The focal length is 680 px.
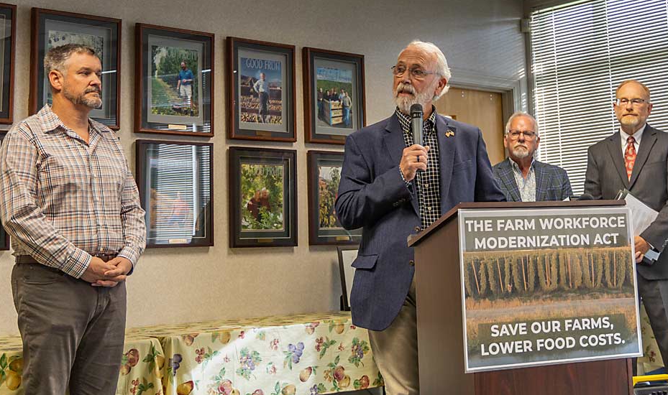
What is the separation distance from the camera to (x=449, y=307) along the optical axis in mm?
1436

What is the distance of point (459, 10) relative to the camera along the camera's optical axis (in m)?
4.62

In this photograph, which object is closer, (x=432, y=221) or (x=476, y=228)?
(x=476, y=228)

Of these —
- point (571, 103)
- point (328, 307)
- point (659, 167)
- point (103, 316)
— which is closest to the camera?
point (103, 316)

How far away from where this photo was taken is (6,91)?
9.99 feet

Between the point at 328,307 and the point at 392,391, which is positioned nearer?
the point at 392,391

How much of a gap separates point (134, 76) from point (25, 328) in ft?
5.16

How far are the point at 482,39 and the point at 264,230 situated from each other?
7.11 ft

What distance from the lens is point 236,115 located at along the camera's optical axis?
364 centimetres

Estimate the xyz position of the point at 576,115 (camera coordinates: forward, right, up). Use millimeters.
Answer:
(4672, 1675, 569)

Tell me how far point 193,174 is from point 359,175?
5.26ft

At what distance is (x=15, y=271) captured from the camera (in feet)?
7.51

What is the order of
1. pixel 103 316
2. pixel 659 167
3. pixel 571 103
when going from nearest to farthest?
1. pixel 103 316
2. pixel 659 167
3. pixel 571 103

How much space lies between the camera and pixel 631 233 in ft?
4.64

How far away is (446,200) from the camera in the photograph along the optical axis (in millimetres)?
2009

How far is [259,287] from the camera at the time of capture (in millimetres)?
3667

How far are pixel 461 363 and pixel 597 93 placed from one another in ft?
12.2

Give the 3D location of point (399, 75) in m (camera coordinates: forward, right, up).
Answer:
(2.17, 0.21, 0.39)

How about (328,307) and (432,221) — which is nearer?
(432,221)

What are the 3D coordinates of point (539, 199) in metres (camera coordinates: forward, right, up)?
(3.46, 1.05, -0.01)

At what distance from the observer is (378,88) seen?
13.8ft

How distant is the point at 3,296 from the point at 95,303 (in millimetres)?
1001

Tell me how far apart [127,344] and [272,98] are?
1.60 metres
